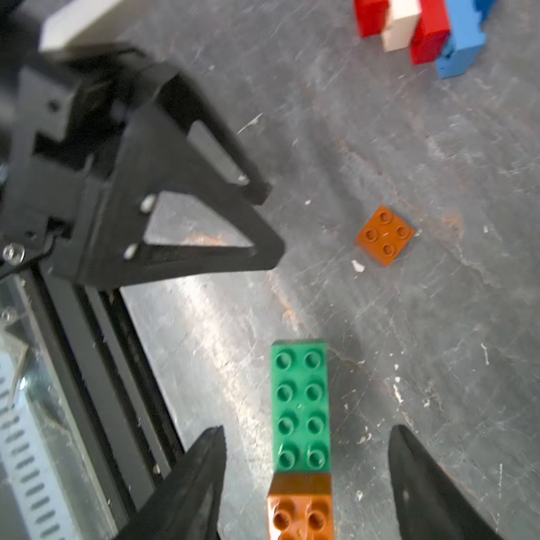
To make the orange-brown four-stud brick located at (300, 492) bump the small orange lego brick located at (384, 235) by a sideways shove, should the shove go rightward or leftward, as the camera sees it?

Rightward.

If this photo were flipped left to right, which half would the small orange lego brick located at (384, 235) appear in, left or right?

Left.

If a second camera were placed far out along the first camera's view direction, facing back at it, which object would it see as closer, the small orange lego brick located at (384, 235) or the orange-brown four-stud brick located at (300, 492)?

The small orange lego brick.

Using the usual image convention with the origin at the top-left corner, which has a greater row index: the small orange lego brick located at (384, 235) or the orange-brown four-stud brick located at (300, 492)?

The orange-brown four-stud brick.

